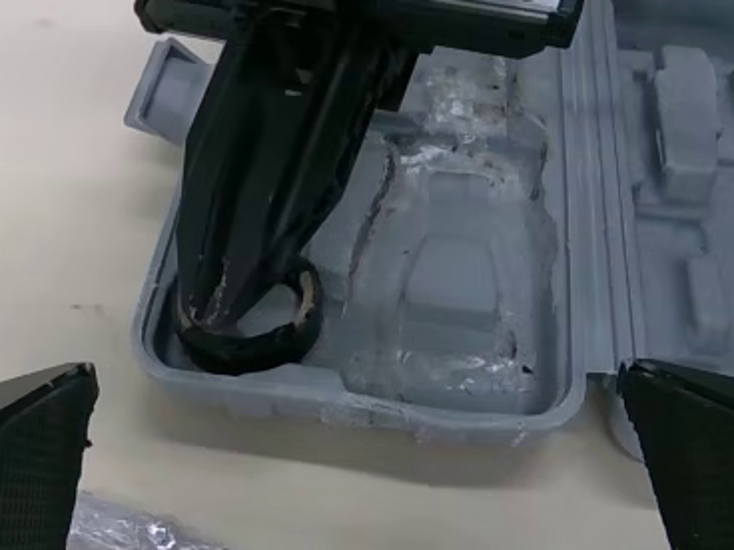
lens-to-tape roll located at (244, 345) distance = 200 millimeters
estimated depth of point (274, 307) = 213 millimeters
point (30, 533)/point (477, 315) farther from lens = point (477, 315)
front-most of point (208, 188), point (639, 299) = point (208, 188)
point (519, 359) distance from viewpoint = 219 millimeters
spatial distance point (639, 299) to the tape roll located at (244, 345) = 109 millimeters
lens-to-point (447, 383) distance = 213 millimeters
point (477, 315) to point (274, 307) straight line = 58 millimeters
